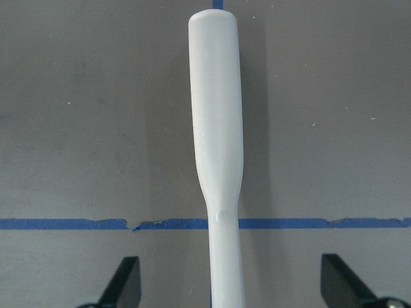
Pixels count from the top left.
dist the white brush at <218, 127> to point <73, 118> (centimetres): 13.8
dist point <192, 160> to point <292, 64> (centimetres): 13.1
dist point <2, 96> to point <271, 232> (centimetres): 27.9
dist point <141, 158> to point <102, 18> (centimetres): 13.2
